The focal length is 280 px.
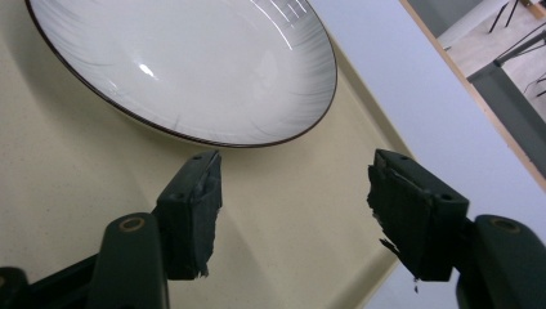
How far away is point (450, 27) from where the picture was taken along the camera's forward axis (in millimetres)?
1685

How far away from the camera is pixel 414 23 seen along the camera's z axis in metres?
0.412

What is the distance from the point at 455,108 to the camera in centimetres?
35.5

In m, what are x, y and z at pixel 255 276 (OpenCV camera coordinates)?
(-0.008, 0.064, 0.147)

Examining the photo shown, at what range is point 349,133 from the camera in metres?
0.230

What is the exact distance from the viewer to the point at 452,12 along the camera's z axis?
1.627 metres

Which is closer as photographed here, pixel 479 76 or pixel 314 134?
pixel 314 134

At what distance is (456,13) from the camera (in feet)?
5.329

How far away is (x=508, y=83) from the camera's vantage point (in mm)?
1744

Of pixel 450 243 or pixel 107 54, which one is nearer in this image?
pixel 450 243

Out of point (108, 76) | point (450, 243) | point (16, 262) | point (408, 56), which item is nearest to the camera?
point (450, 243)

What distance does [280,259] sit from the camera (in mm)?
157

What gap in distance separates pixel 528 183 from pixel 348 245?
341 millimetres

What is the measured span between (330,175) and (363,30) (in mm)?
217

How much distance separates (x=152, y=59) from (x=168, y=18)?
3.9 centimetres

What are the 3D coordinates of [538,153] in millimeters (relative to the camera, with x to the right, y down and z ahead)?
(1754, -9, 1824)

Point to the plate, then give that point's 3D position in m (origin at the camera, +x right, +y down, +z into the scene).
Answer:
(187, 66), at (-0.054, -0.057, 0.178)

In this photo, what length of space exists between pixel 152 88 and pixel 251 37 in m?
0.093
